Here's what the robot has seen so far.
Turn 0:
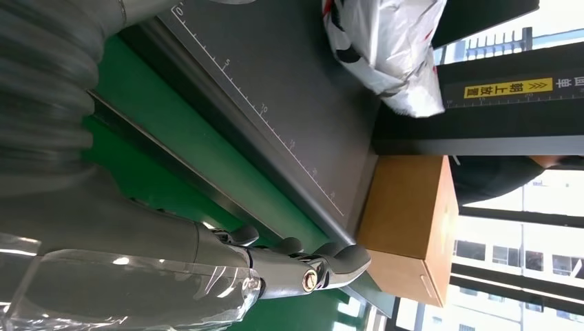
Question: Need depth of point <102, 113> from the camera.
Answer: Maybe 226 millimetres.

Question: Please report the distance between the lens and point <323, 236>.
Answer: 449 millimetres or so.

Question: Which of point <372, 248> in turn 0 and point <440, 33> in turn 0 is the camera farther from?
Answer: Farther: point <440, 33> in turn 0

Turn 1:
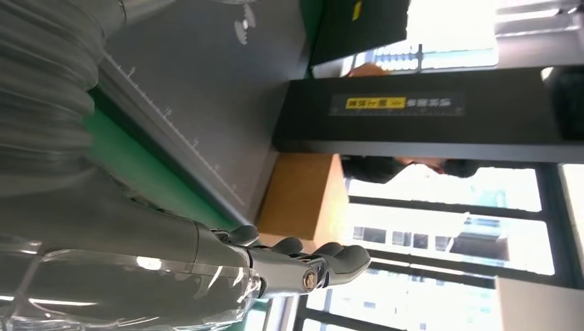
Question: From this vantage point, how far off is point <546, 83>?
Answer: Depth: 450 millimetres.

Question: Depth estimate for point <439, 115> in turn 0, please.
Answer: Around 456 millimetres.

